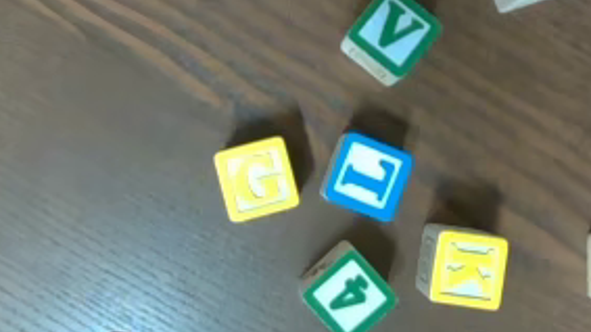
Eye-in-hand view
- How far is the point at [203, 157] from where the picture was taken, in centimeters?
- 31.3 cm
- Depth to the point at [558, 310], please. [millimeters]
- 319 mm
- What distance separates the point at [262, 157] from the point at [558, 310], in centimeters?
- 15.8 cm
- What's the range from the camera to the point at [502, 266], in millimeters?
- 288 mm
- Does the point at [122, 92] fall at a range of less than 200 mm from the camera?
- no
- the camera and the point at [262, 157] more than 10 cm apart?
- yes
